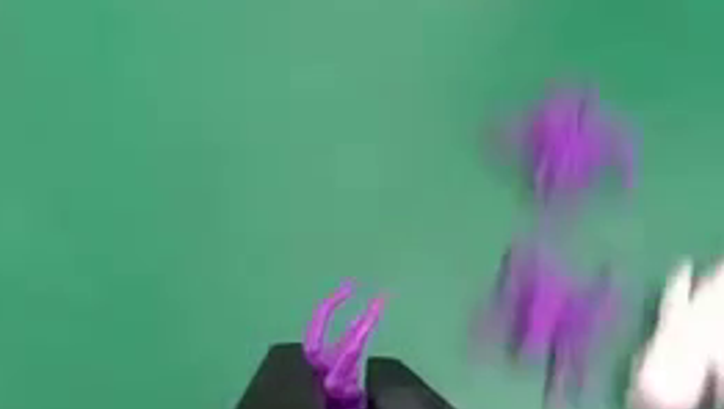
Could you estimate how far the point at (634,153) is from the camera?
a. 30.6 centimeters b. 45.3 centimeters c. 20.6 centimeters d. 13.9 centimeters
c
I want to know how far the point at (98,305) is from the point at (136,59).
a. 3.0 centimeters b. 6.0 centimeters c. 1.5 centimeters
b
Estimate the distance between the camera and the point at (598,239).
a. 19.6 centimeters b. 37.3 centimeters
a
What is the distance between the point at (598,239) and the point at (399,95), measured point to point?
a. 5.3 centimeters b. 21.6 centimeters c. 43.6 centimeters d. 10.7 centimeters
a
